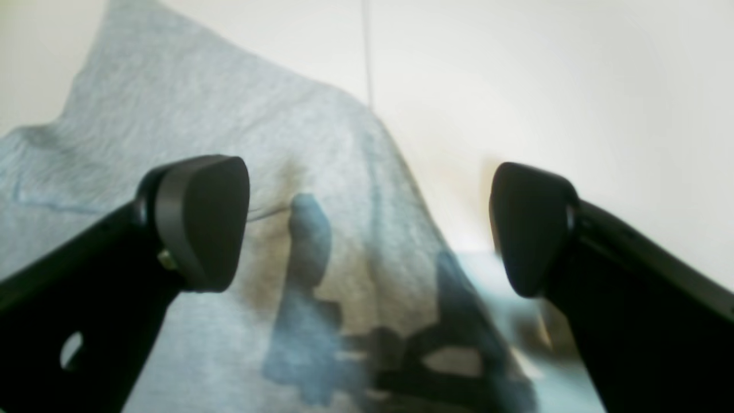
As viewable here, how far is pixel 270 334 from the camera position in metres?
0.151

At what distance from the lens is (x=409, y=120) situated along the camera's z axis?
0.155 m

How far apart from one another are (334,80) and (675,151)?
154 mm

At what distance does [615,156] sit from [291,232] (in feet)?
0.480

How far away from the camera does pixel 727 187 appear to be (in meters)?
0.118

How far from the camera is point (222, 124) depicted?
0.576 feet

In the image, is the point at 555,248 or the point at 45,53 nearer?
the point at 555,248

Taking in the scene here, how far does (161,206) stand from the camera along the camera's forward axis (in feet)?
0.202

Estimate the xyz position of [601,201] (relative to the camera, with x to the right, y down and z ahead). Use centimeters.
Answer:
(9.6, -0.2, 12.9)

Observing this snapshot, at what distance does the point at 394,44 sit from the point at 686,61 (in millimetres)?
122

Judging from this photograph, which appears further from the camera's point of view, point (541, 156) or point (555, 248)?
point (541, 156)

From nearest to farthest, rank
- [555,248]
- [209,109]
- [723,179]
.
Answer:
[555,248], [723,179], [209,109]

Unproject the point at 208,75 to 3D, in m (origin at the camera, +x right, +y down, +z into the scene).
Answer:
(-0.093, -0.077, 0.182)

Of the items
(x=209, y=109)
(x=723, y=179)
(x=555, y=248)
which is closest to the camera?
(x=555, y=248)

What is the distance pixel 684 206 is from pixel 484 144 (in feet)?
0.260

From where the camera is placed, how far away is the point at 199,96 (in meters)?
0.182

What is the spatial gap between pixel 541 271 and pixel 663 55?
125 mm

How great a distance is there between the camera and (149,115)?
7.51 inches

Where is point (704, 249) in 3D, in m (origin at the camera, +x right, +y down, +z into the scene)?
(0.129, 0.016, 0.118)

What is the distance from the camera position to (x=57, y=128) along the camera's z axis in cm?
20.9

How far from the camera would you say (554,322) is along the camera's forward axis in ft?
0.423

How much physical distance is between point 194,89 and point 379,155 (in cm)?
12.1

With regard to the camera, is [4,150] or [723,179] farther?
[4,150]
